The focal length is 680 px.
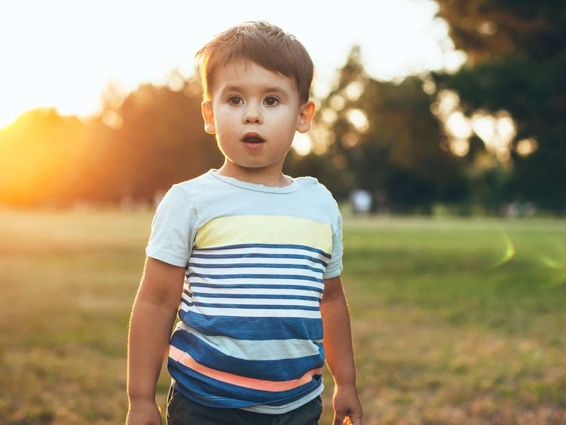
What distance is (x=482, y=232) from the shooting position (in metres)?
30.5

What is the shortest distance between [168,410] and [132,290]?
861 cm

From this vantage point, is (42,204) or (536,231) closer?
(536,231)

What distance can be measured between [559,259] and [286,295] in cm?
1665

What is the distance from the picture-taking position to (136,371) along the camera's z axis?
187 centimetres

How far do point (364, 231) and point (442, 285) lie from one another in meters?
18.9

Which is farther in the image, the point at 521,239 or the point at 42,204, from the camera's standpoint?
the point at 42,204

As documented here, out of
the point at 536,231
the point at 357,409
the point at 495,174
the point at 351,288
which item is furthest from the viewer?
the point at 495,174

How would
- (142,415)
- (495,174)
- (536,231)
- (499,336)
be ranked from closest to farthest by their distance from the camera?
(142,415) → (499,336) → (536,231) → (495,174)

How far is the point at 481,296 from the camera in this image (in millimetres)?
10131

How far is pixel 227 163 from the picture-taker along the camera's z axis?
200 centimetres

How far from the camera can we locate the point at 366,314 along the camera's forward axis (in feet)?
27.6

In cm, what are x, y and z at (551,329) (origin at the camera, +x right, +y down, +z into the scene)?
(296, 128, 746)

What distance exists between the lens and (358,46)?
18412mm

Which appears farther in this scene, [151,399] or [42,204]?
[42,204]

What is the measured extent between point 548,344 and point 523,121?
5777 mm

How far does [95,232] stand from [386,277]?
16.7 metres

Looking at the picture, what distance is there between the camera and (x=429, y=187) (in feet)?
214

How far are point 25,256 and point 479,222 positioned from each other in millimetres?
33768

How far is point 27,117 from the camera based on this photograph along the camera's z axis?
240ft

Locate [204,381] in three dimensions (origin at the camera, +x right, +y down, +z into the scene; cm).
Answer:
(-21, 46, 187)

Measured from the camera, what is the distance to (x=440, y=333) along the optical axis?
7.24 metres

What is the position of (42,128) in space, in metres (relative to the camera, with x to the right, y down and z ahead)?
(-25.00, -8.79, 71.83)
